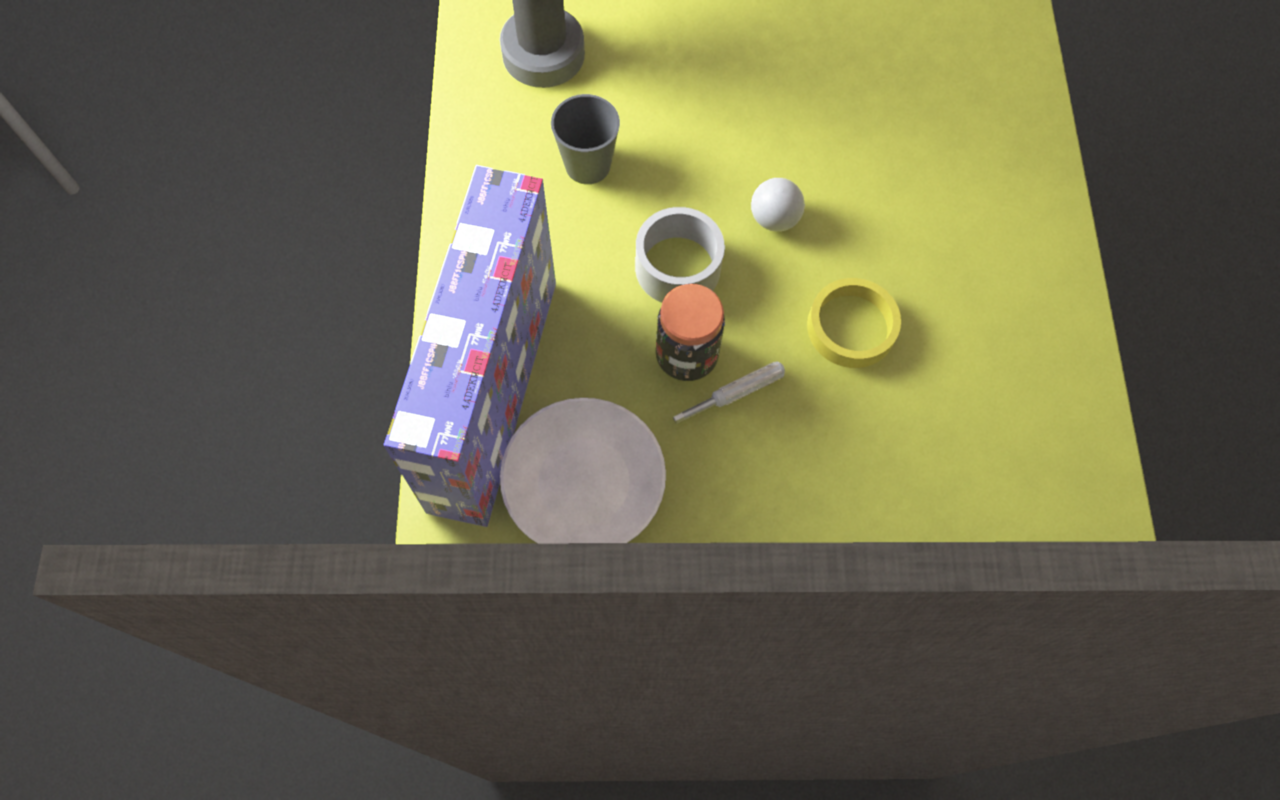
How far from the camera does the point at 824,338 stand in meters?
1.090

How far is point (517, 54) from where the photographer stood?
1208 millimetres

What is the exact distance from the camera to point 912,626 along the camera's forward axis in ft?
1.617

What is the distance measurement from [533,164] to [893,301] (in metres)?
0.424

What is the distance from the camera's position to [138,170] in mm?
2288

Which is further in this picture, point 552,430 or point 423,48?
point 423,48

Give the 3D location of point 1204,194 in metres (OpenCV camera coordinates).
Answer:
(1.215, -0.442, 2.298)

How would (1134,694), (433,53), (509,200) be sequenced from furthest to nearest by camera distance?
(433,53) > (509,200) > (1134,694)

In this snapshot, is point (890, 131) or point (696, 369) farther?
point (890, 131)

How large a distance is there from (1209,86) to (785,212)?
1.788 meters

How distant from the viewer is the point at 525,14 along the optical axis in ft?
3.781

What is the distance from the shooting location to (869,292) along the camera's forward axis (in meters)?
1.120

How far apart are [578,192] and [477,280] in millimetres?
302

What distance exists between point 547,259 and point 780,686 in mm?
525

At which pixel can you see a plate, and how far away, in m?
(582, 474), 1.053 m

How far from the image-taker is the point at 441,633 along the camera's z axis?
50.1cm

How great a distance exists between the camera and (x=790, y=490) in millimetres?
1054

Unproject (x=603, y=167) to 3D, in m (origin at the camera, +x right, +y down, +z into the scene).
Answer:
(-0.040, -0.252, 1.159)

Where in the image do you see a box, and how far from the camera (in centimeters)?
[476, 349], 89.1 centimeters
